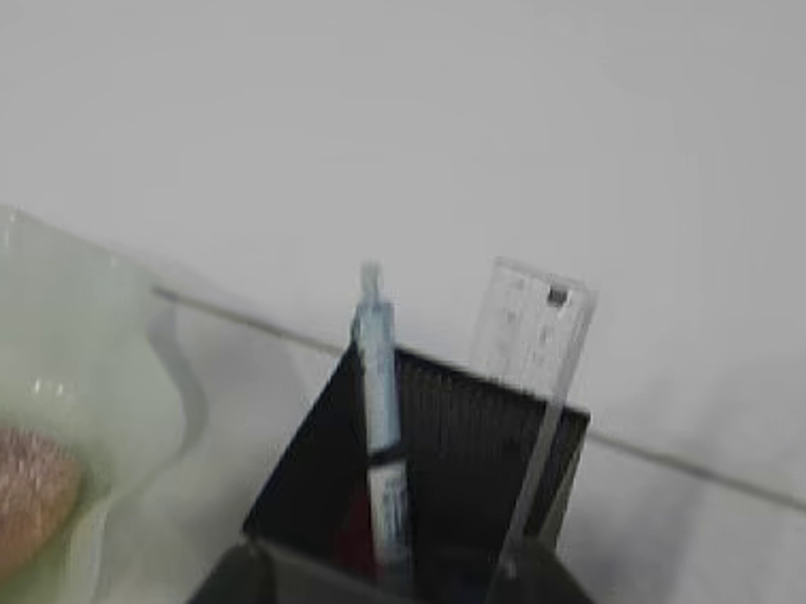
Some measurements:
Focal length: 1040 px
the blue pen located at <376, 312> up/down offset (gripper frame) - Down: 0.04 metres.
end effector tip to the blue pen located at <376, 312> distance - 0.17 metres.
